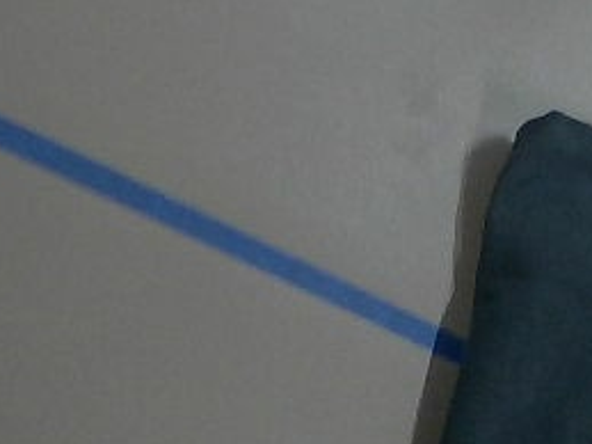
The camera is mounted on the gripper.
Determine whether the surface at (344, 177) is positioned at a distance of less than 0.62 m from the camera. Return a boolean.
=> True
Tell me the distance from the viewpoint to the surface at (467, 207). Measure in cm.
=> 41.8
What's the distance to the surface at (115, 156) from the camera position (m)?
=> 0.358
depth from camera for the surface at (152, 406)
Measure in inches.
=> 13.8
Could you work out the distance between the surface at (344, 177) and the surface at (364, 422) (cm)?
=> 8.8
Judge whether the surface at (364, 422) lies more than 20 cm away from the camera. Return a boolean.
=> True
